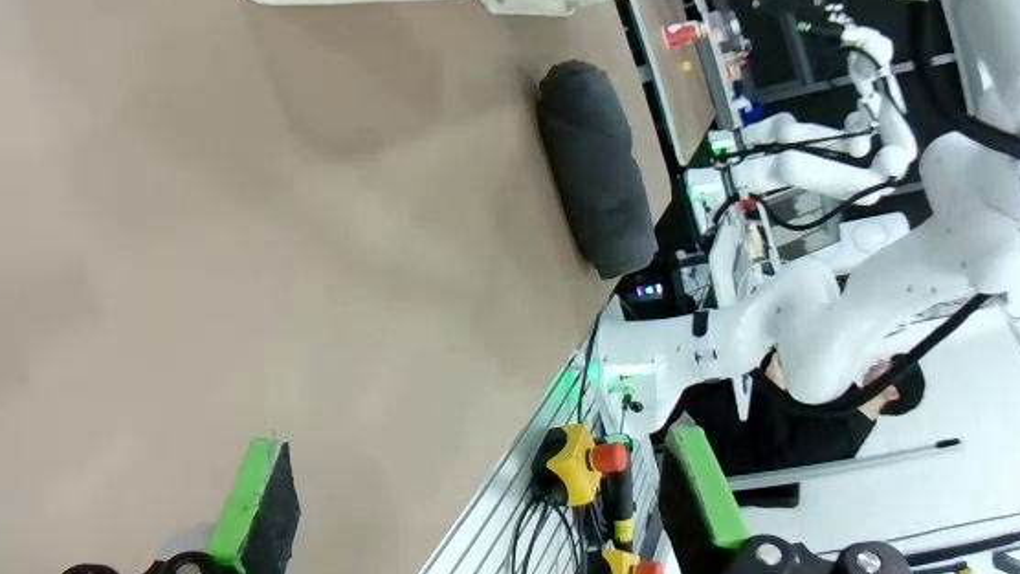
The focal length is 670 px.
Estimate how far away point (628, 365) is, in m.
1.006
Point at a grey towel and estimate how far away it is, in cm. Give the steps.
Position in the image: (598, 165)
Edges: (563, 64), (628, 274)
Apparent size = √((628 − 563)² + (274 − 64)²) = 220 px
Real size ≈ 21.2 cm
Distance = focal length × real size / apparent size = 670 × 21.2 / 220 = 64.6 cm
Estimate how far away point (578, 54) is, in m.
0.805
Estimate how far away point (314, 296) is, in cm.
32.3
